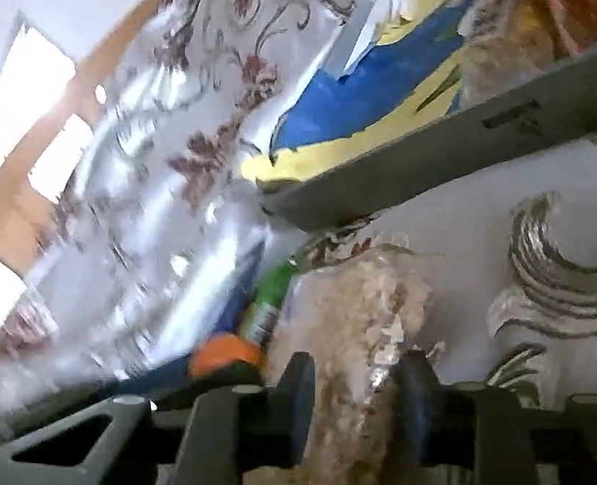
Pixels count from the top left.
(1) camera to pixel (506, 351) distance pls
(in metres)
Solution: I'd estimate 0.143m.
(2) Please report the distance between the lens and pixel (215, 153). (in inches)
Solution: Its depth is about 19.4in.
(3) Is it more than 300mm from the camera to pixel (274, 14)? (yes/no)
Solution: yes
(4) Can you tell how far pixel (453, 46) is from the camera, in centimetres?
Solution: Maybe 29.4cm.
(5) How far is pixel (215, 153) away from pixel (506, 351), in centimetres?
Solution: Approximately 39.1cm.
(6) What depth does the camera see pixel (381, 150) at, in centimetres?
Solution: It's about 21.2cm away.
